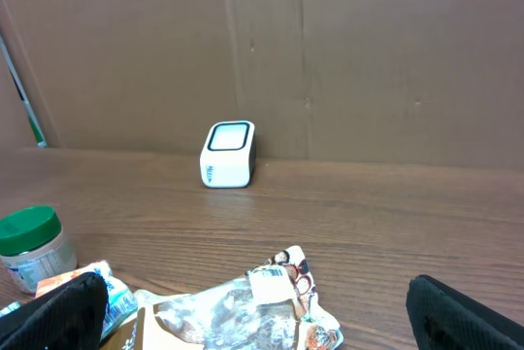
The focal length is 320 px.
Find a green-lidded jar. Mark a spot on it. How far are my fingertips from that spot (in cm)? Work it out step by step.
Where the fingertips would meet: pixel (258, 289), depth ≈ 9.5 cm
Green-lidded jar: pixel (32, 246), depth ≈ 34.4 cm
Ahead = object depth − fingertip depth = 34.4 − 9.5 = 24.9 cm
Right of the fingertips ≈ -25.0 cm
Down from the fingertips ≈ 4.5 cm
Straight-line distance = √(ahead² + right² + down²) = √(24.9² + (-25.0)² + 4.5²) = 35.6 cm
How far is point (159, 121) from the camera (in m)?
0.764
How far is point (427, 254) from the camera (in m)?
0.364
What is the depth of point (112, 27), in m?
0.699
